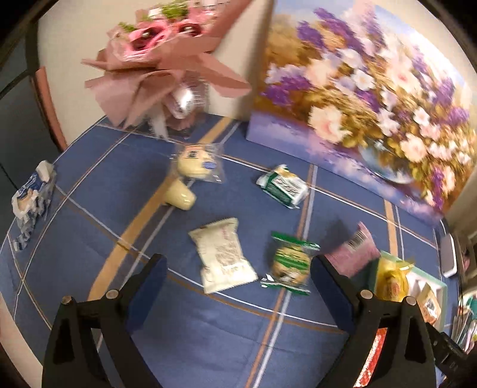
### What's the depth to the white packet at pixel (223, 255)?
It's roughly 21.7 centimeters from the lens.

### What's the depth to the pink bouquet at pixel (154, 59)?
It's roughly 17.2 centimeters from the lens.

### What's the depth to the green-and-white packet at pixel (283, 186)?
It's roughly 27.8 centimeters from the lens.

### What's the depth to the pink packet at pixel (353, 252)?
It's roughly 20.4 centimeters from the lens.

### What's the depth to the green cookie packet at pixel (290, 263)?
It's roughly 21.3 centimeters from the lens.

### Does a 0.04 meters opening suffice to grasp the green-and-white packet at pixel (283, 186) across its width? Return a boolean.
false

